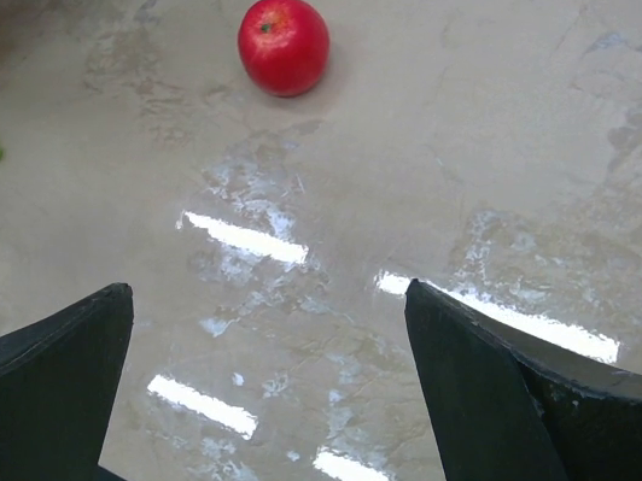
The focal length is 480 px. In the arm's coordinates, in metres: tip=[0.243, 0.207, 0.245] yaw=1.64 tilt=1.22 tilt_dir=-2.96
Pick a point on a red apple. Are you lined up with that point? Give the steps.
Red apple: at (284, 34)
Going straight down, the gripper lands at: (358, 352)
Error right in the image ≈ -0.033 m
Error up in the image ≈ 0.237 m
Image right, in the arm's axes = (cos(yaw), sin(yaw)) = (cos(1.64), sin(1.64)) = (-0.069, 0.998)
Image up, in the arm's axes = (-sin(yaw), cos(yaw)) = (-0.998, -0.069)
Move = error right · image right + error up · image up = -0.033 · (-0.069, 0.998) + 0.237 · (-0.998, -0.069) = (-0.234, -0.049) m
Goal = tip + move = (0.243, 0.207) + (-0.234, -0.049) = (0.009, 0.158) m
Length of the move = √((-0.234)² + (-0.049)²) = 0.239 m
Lined up (within 0.02 m)? 0.239 ≥ 0.02, so no
